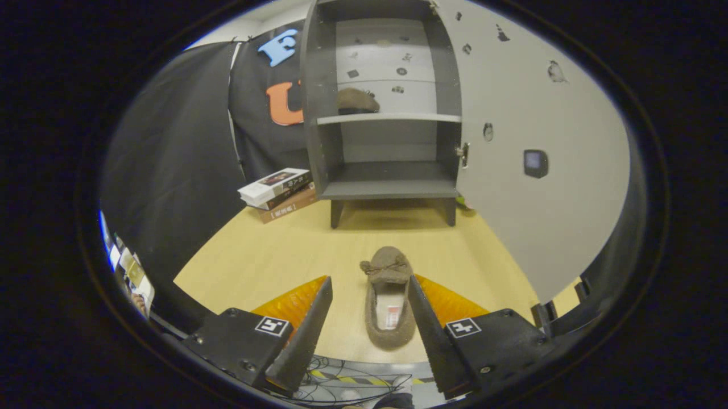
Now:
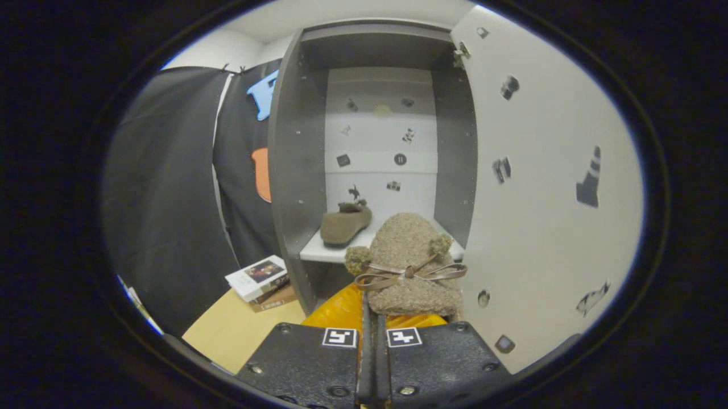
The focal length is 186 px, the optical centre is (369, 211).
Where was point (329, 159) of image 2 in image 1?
[340, 74]
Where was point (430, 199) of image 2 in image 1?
[431, 102]
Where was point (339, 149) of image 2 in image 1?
[349, 67]
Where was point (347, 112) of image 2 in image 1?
[354, 45]
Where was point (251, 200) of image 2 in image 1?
[265, 128]
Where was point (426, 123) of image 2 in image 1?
[421, 50]
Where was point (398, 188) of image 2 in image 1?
[402, 91]
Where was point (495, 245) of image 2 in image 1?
[480, 91]
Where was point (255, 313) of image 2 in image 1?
[264, 225]
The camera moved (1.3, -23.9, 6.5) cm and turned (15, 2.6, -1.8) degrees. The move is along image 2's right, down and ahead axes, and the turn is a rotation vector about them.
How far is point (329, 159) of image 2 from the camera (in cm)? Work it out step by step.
Same point in image 1: (340, 74)
Lens distortion: too large to triangulate
Depth ≈ 54.8 cm
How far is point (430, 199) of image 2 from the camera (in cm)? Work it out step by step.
Same point in image 1: (431, 102)
Lens distortion: too large to triangulate
Depth ≈ 57.0 cm
